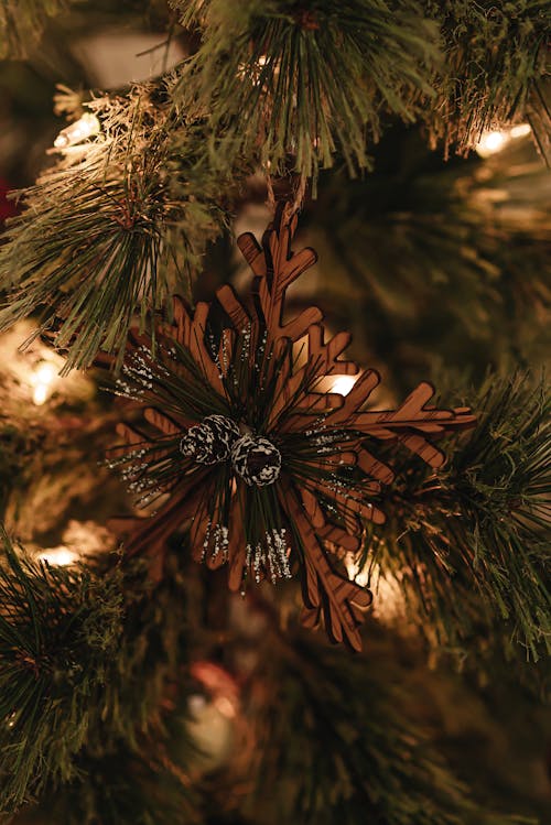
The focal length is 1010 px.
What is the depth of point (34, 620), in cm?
26.5
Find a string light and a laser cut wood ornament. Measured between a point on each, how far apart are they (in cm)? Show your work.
String light: pixel (500, 139), depth ~ 37.8 cm
Laser cut wood ornament: pixel (267, 437), depth ~ 27.3 cm
Offset across the image ~ 13.9 cm
Depth offset = 37.8 - 27.3 = 10.5 cm
Distance = sqrt(offset across the image**2 + depth offset**2) = sqrt(13.9**2 + 10.5**2) = 17.4 cm
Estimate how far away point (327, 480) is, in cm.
27.1
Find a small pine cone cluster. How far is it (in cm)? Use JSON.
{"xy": [234, 448], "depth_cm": 26.5}
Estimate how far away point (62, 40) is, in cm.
41.7
